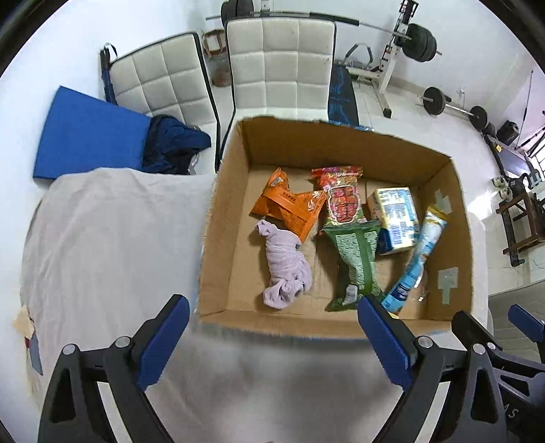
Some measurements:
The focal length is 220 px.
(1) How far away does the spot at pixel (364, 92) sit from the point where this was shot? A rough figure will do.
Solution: The estimated depth of the spot at pixel (364, 92) from the camera is 167cm.
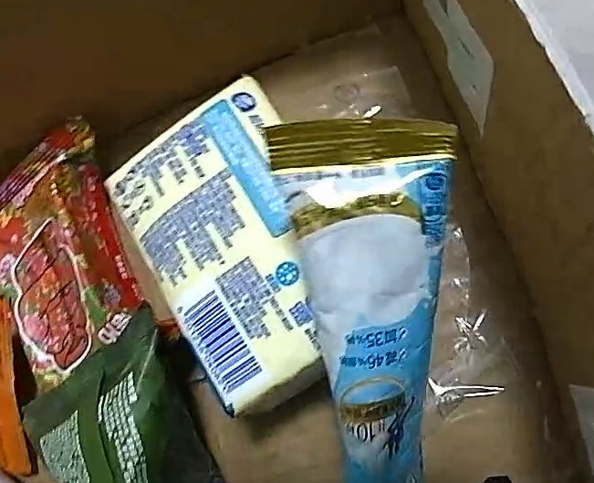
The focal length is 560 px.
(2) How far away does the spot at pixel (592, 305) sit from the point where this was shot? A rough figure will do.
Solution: The estimated depth of the spot at pixel (592, 305) from the camera is 12cm.
